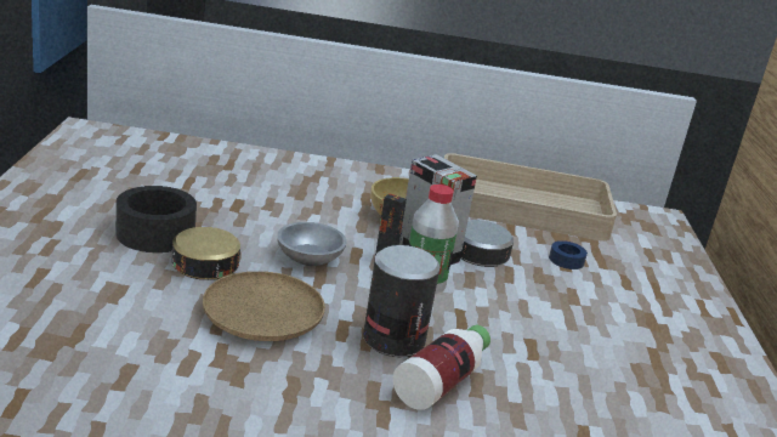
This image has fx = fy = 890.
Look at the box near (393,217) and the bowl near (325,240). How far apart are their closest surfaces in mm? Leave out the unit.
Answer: 42
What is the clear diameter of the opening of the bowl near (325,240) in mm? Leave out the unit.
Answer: 83
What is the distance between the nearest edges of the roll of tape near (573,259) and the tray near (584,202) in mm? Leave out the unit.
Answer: 64
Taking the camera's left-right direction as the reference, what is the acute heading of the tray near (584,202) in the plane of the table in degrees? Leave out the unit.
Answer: 7
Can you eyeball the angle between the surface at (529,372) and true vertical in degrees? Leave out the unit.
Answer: 90
